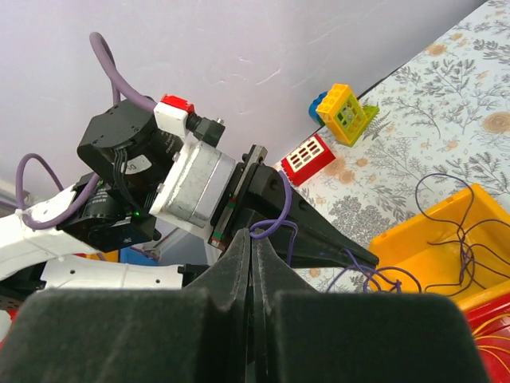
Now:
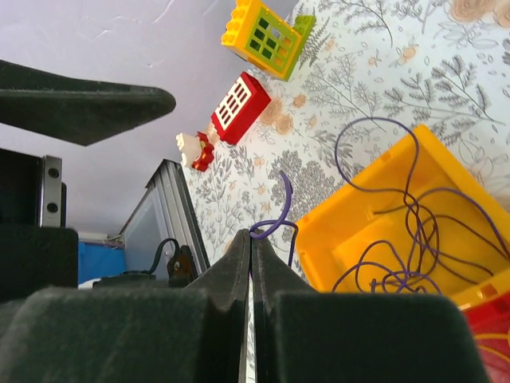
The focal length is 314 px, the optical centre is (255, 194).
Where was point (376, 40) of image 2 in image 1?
[427, 132]
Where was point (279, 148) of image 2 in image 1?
[340, 193]
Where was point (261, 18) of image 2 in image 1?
[348, 100]
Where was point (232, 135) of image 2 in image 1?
[299, 177]
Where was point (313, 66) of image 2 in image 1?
[375, 140]
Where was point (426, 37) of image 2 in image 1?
[465, 137]
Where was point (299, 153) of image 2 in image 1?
[359, 199]
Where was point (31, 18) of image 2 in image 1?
[178, 61]
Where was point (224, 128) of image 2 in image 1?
[294, 171]
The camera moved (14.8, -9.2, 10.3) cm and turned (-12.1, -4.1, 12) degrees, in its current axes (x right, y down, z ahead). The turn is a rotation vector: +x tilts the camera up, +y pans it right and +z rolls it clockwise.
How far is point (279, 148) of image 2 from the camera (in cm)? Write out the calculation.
Match in image 1: (340, 193)
Lens distortion: small
With the camera's turn undone = (340, 193) rotated by (12.1, 4.1, -12) degrees = (358, 104)
Shift in x = 358 - 279 = 79 px
Pixels from centre = 358 - 255 = 103 px
Depth = (focal length * move right - pixels from centre * move ahead) / shift = (314 * 14.8 - 103 * 10.3) / 79 = (4647.2 - 1060.9) / 79 = 3586.3 / 79 = 45.4 cm
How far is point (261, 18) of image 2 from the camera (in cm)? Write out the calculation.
Match in image 1: (348, 100)
Lens distortion: small
With the camera's turn undone = (348, 100) rotated by (12.1, 4.1, -12) degrees = (352, -4)
Shift in x = 352 - 261 = 91 px
Pixels from centre = 352 - 255 = 97 px
Depth = (focal length * move right - pixels from centre * move ahead) / shift = (314 * 14.8 - 97 * 10.3) / 91 = (4647.2 - 999.1) / 91 = 3648.1 / 91 = 40.1 cm
